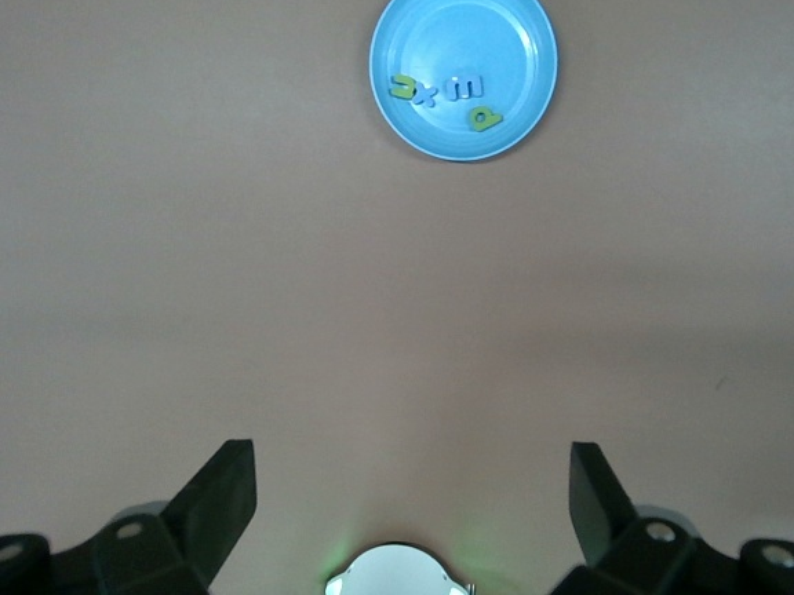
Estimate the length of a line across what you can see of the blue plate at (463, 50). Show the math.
Actual span ≈ 19.8 cm
Opposite edges: (370, 62), (556, 62)
Apparent span = 556 - 370 = 186 px
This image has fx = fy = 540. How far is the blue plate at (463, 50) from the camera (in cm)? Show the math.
Depth = focal length · actual span / apparent span = 540 · 19.8 / 186 = 57.5 cm
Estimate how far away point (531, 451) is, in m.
0.670
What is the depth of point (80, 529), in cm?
71.2
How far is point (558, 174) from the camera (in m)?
0.607
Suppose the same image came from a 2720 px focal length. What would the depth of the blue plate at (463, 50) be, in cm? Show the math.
Depth = focal length · actual span / apparent span = 2720 · 19.8 / 186 = 289.5 cm
